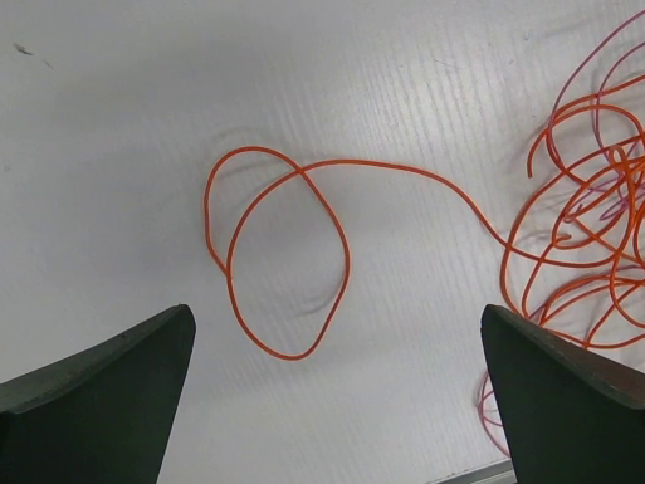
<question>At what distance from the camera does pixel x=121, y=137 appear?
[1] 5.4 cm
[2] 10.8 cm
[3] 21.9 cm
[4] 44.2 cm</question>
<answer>[3] 21.9 cm</answer>
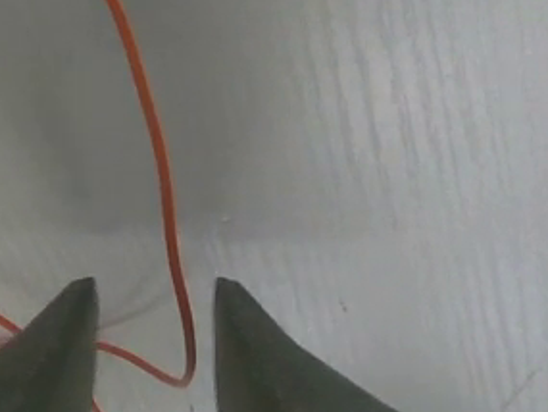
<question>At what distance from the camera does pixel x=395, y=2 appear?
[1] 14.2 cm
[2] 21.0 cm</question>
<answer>[1] 14.2 cm</answer>
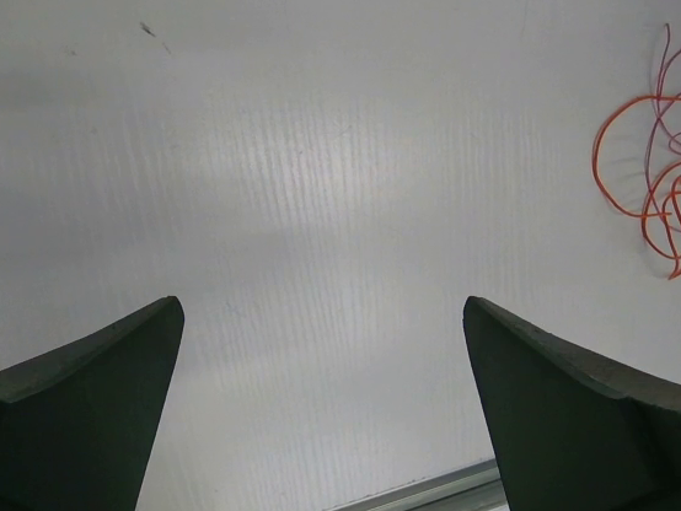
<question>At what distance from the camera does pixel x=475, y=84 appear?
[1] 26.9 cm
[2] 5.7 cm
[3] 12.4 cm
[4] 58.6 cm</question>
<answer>[1] 26.9 cm</answer>
